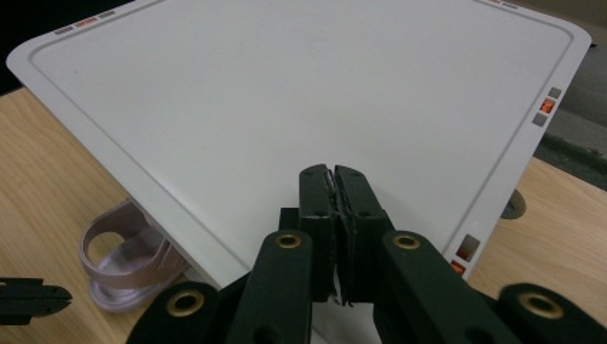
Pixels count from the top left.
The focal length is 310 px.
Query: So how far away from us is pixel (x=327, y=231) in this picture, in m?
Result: Roughly 0.07 m
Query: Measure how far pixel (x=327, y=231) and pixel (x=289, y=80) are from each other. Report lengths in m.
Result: Roughly 0.10 m
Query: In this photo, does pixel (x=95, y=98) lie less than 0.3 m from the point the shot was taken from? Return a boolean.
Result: True
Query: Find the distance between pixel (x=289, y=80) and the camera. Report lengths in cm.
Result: Roughly 16 cm
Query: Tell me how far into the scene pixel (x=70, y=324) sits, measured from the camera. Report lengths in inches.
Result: Roughly 9 in
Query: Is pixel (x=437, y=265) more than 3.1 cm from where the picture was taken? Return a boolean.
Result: True
